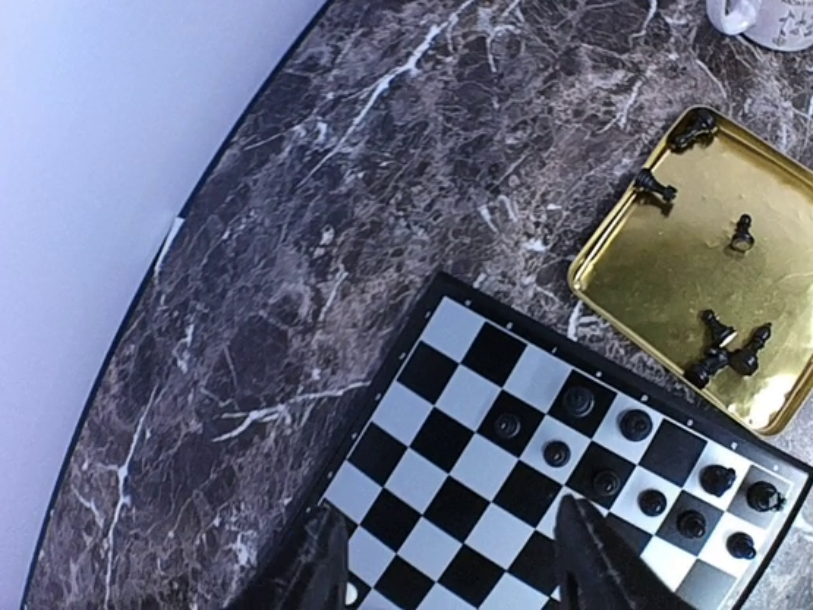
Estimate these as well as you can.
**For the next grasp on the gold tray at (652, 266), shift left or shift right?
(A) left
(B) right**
B

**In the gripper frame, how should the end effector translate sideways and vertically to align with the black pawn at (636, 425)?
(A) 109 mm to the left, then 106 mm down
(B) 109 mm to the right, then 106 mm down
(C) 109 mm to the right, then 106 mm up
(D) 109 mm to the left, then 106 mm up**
B

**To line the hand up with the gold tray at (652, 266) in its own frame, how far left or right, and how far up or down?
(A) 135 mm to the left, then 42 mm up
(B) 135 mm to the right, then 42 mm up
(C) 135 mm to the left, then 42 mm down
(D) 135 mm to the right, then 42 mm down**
D

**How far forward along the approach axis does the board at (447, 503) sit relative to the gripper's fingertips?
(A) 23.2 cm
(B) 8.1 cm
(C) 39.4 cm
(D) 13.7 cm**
D

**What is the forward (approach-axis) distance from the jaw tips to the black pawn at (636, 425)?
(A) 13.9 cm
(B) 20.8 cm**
A

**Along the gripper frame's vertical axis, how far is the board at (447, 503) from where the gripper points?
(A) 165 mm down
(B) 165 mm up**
A

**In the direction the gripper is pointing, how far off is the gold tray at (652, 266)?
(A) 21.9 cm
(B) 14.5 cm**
A

